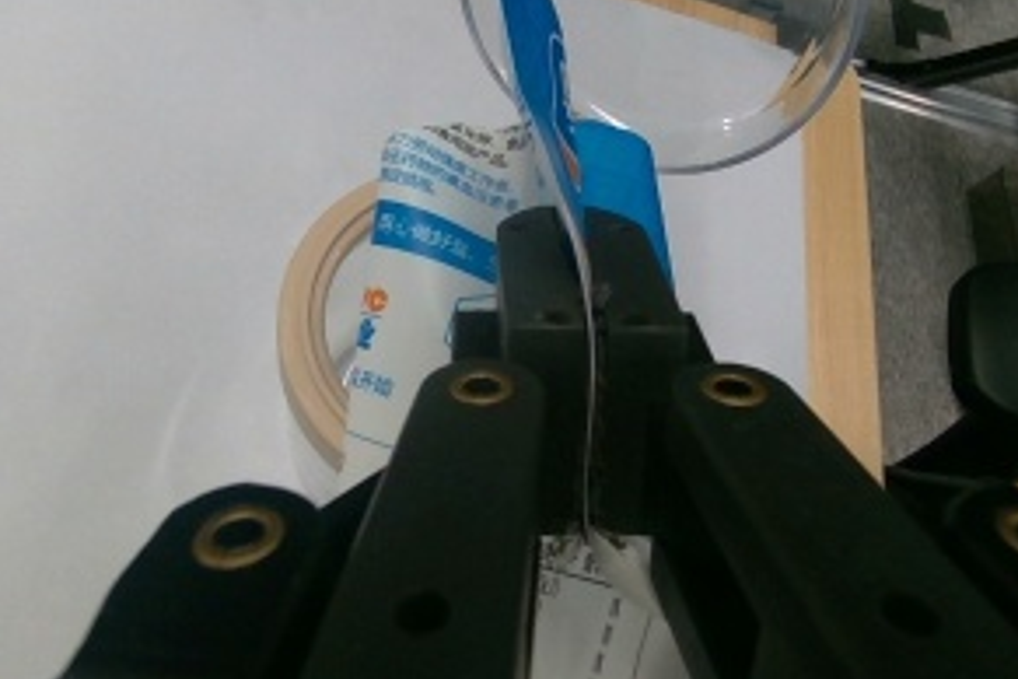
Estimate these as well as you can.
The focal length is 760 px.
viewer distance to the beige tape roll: 15.3 centimetres
